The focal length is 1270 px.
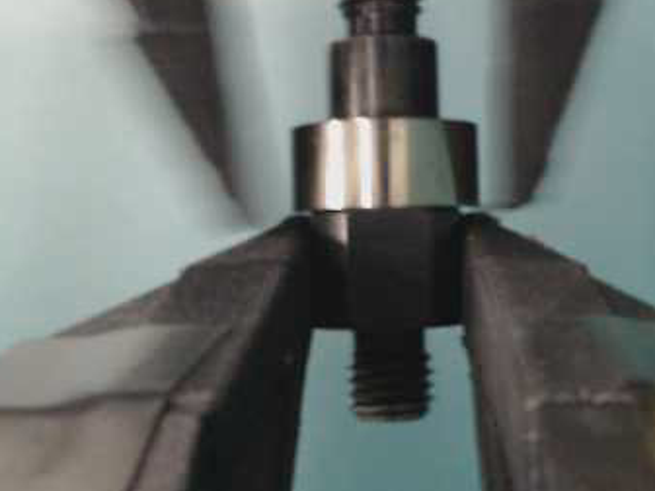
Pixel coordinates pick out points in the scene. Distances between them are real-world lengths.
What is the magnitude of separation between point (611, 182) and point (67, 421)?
0.217m

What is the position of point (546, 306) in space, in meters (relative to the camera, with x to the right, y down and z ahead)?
(0.018, 0.005, 0.103)

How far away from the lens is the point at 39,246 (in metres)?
0.290

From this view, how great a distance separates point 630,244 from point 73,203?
0.126 m

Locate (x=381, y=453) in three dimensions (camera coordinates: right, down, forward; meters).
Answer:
(0.011, 0.042, 0.257)

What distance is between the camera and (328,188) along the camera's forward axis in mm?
152

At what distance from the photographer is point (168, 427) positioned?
0.246 ft

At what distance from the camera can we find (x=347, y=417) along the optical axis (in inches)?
10.29

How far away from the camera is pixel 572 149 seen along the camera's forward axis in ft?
0.921

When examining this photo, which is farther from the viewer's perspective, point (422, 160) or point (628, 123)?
point (628, 123)

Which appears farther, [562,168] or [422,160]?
[562,168]

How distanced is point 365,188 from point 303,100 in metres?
0.150

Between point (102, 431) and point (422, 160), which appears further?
point (422, 160)

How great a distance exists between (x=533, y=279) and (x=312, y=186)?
4.6cm

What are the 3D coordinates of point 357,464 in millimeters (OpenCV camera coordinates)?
(6, 44, 256)

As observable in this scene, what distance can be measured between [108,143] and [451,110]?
81 mm

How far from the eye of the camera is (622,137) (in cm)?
28.0

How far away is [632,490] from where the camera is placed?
68 mm

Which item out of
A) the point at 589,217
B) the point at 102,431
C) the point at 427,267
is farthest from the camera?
the point at 589,217

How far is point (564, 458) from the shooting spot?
7.2 centimetres

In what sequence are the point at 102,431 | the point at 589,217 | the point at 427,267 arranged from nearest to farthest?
the point at 102,431 < the point at 427,267 < the point at 589,217

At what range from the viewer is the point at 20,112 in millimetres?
308
